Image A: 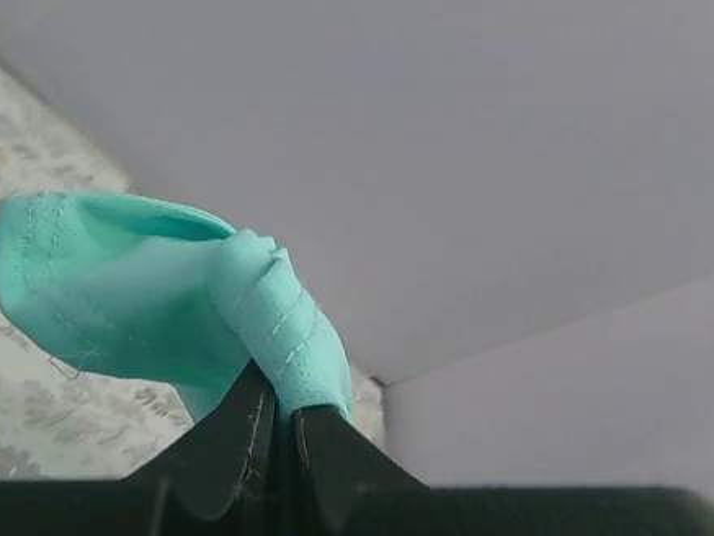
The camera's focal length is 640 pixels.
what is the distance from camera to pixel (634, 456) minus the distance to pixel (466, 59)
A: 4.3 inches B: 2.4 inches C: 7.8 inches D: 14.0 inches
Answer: C
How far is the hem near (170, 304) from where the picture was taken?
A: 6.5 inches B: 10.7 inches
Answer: A
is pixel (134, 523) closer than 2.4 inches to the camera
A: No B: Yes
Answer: B
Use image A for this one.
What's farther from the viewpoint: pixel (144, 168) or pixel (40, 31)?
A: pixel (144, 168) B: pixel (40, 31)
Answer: A
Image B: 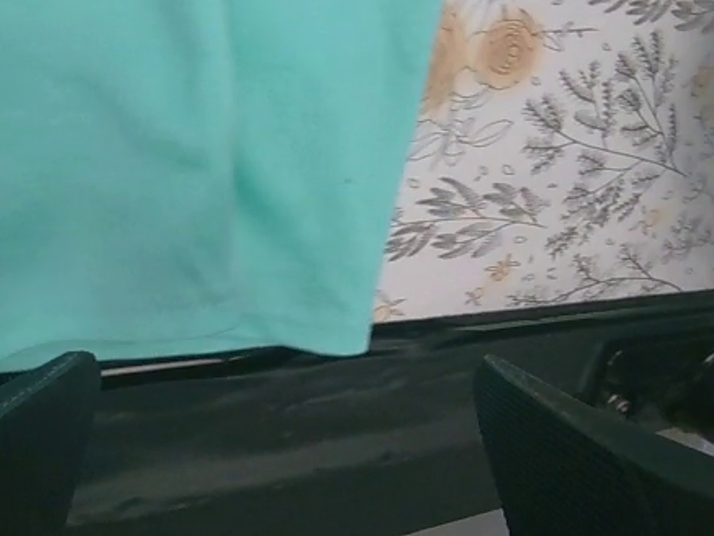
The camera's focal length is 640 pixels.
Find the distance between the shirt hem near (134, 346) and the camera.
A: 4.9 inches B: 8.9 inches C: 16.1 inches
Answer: B
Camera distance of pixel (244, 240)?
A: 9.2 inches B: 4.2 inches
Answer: A
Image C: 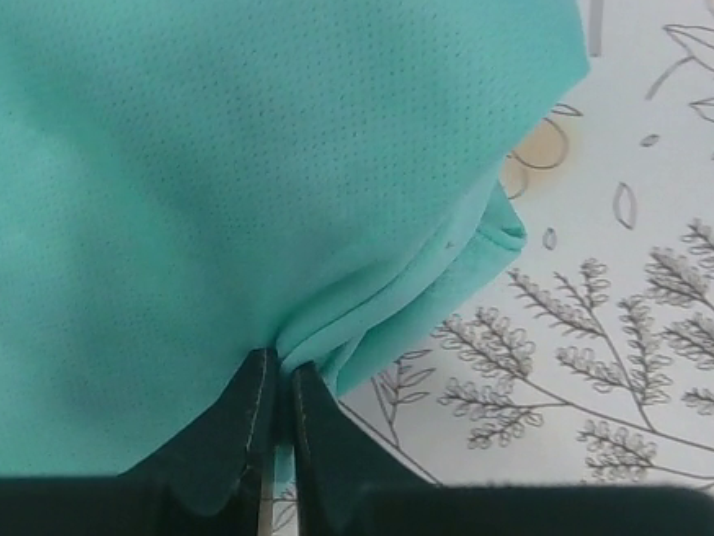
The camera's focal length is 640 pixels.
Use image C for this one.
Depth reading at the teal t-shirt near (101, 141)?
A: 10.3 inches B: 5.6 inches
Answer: B
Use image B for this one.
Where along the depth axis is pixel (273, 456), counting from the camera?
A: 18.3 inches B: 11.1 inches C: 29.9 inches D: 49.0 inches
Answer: B
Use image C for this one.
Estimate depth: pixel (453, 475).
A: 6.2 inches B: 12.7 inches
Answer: A
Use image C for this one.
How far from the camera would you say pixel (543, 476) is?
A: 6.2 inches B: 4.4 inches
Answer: A
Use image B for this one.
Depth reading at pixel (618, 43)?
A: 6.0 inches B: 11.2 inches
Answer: B
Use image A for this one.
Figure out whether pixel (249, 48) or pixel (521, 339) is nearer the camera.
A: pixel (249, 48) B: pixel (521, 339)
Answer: A
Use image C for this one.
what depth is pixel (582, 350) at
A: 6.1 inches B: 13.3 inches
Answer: A
